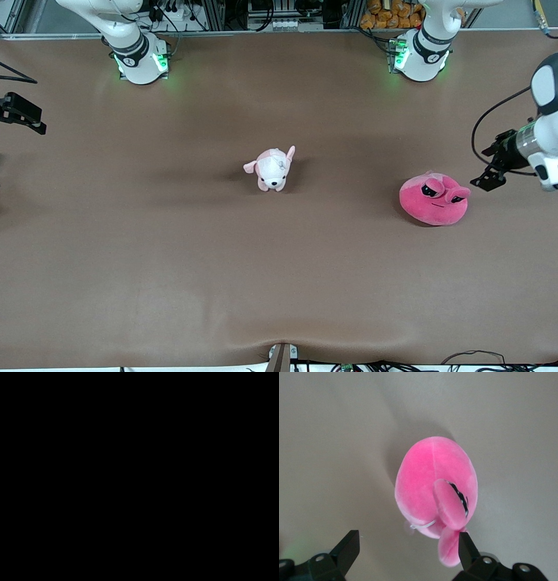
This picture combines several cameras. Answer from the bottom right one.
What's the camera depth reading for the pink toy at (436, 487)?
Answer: 19.8 centimetres.
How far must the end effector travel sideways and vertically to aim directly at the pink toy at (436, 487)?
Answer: 2.9 centimetres to the right, 4.8 centimetres up.
